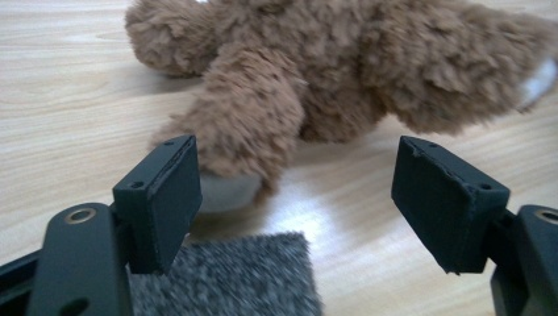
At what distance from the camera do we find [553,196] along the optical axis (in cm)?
21.7

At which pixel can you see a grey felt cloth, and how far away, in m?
(230, 273), 0.138 m

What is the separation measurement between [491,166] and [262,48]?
20.2 centimetres

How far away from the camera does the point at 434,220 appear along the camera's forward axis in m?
0.083

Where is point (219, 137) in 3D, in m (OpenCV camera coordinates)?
(-0.028, -0.010, 0.133)

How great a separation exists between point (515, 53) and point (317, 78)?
9.9 cm

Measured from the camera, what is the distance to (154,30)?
0.665 ft

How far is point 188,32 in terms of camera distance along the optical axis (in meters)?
0.207

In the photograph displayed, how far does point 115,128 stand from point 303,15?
0.146 meters

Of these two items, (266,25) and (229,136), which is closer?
(229,136)

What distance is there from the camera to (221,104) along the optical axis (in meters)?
0.140

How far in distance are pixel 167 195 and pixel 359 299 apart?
0.423ft

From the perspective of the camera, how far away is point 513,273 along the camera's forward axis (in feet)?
0.204

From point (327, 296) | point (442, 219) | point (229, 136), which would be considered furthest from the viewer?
point (327, 296)

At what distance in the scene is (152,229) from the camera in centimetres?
7.0

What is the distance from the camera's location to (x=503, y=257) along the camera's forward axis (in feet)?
0.216

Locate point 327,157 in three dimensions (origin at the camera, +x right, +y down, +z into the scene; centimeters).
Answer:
(3.5, -0.1, 20.8)

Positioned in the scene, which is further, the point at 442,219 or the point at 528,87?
the point at 528,87
